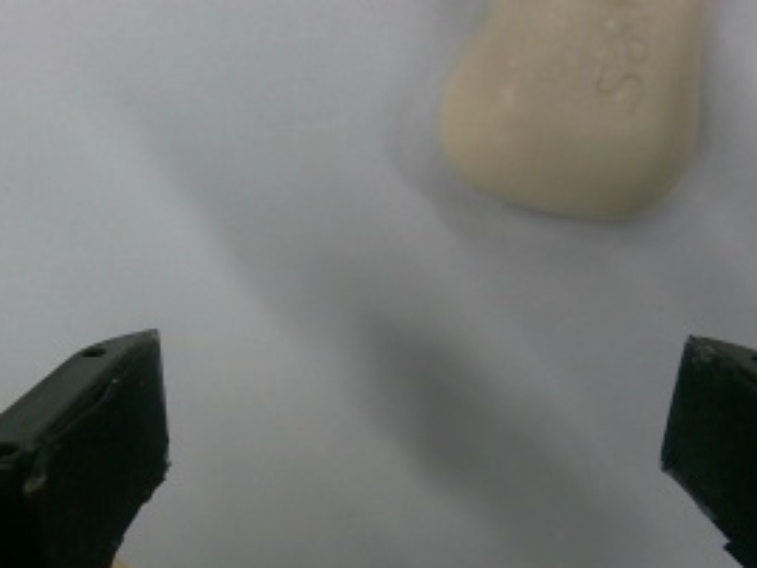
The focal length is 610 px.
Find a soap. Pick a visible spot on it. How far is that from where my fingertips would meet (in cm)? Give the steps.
Where the fingertips would meet: at (402, 372), depth ≈ 11.2 cm
Soap: at (581, 105), depth ≈ 11.3 cm
Forward = object depth - fingertip depth = 11.3 - 11.2 = 0.1 cm
Right of the fingertips ≈ 3.3 cm
Down from the fingertips ≈ -4.9 cm
Total distance = √(forward² + right² + down²) = √(0.1² + 3.3² + (-4.9)²) = 5.9 cm
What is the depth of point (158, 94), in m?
0.15
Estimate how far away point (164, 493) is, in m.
0.17
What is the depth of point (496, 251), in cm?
15.0
